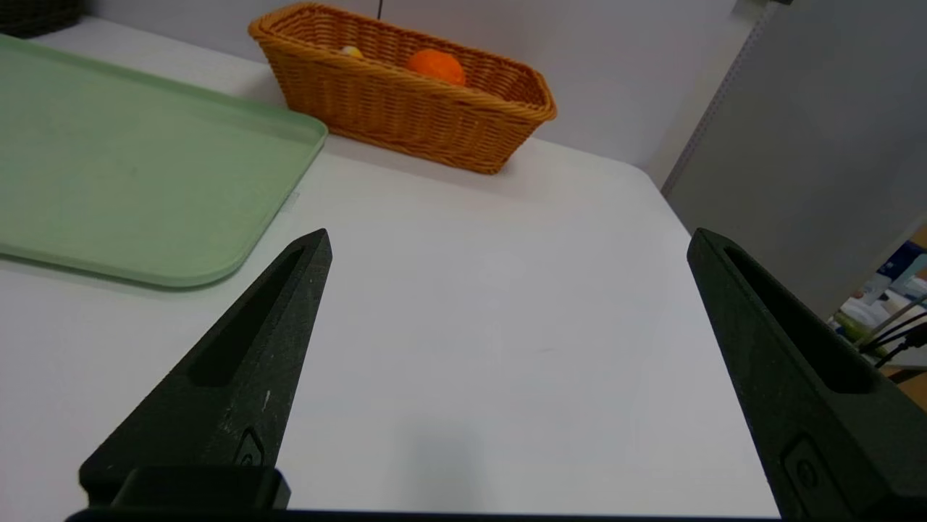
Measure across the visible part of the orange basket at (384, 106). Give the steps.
Actual size: about 25.3 cm
Edges: (263, 50), (535, 129)
Size in pixels = sqrt((535 - 263)^2 + (129 - 50)^2) = 283 px
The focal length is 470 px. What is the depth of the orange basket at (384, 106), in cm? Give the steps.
Distance from the camera = focal length * actual size / size in pixels = 470 * 25.3 / 283 = 42.0 cm
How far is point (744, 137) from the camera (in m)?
0.768
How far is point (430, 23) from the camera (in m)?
0.560
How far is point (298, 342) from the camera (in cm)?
9.7
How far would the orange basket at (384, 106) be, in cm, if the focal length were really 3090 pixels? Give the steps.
Distance from the camera = focal length * actual size / size in pixels = 3090 * 25.3 / 283 = 276.2 cm
